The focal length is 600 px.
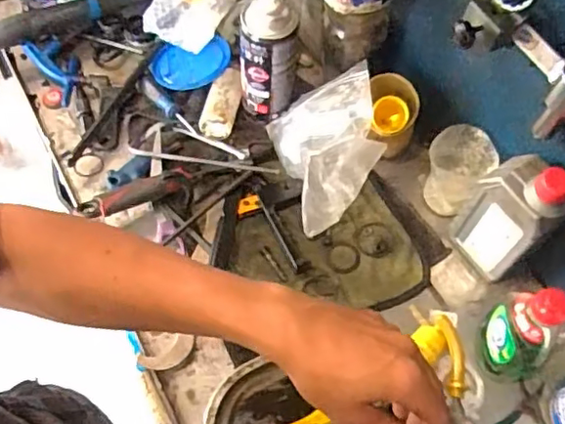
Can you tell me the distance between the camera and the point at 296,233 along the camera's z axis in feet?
2.223

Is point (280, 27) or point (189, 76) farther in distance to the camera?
point (189, 76)

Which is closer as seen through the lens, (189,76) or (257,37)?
(257,37)

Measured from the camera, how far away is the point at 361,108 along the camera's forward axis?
2.175 ft

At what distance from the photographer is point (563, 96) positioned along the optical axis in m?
0.504

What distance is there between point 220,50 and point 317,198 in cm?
25.5

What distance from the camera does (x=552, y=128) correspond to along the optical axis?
53.8 centimetres

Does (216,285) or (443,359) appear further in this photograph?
(443,359)

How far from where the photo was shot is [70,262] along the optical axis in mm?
417

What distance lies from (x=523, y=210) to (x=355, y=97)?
22.5 centimetres

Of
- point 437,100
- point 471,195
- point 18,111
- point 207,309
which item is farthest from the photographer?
point 18,111

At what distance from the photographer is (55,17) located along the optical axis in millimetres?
793

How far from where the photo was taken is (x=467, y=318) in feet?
2.162

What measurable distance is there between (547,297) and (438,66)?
1.001 ft

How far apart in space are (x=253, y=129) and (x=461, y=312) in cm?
34.2

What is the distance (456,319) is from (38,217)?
45.1cm

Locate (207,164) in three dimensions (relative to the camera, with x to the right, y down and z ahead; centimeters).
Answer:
(-8.7, -5.5, 69.4)

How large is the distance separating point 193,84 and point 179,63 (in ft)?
0.159

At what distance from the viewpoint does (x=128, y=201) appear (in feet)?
2.156

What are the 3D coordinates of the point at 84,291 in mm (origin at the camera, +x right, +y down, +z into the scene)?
(-138, 56, 419)

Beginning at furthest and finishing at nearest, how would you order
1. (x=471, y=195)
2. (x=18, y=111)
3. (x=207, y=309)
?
1. (x=18, y=111)
2. (x=471, y=195)
3. (x=207, y=309)

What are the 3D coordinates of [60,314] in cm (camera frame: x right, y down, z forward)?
(-16.0, 7.3, 43.0)

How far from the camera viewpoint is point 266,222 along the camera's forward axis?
69.0cm
